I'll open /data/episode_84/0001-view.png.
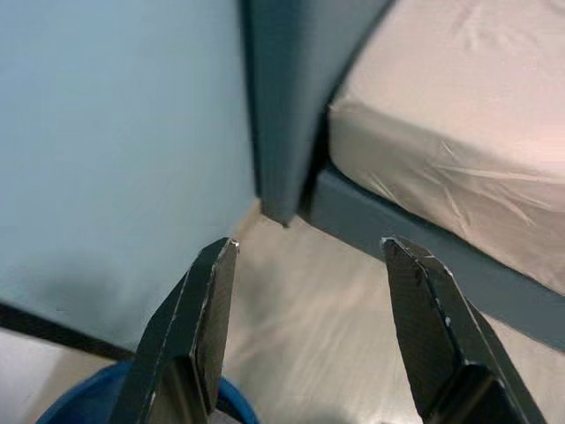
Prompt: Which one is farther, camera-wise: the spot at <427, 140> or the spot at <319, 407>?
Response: spot at <319, 407>

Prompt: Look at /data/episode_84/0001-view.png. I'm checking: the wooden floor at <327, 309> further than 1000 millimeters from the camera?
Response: No.

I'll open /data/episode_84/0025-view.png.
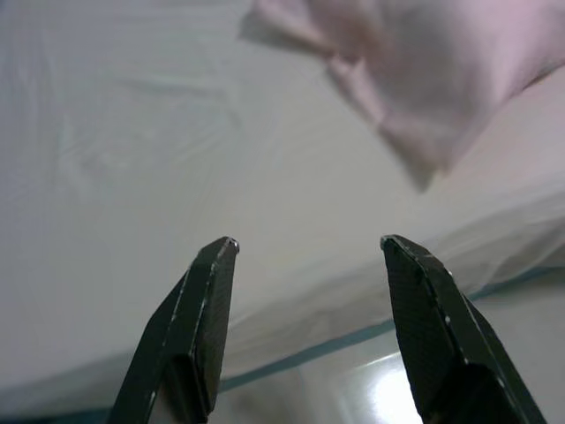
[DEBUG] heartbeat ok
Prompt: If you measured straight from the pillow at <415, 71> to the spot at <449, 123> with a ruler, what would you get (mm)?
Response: 79

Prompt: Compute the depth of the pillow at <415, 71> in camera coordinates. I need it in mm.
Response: 412

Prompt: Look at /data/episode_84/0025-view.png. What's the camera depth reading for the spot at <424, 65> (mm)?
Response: 400

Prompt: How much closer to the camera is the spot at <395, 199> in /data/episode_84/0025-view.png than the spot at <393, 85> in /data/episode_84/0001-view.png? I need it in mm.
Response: 139

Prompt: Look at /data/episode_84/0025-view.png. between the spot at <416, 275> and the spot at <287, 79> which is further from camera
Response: spot at <287, 79>

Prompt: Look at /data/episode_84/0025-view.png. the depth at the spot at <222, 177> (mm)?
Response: 466

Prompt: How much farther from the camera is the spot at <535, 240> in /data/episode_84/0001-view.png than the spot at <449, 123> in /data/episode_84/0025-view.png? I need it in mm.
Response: 160

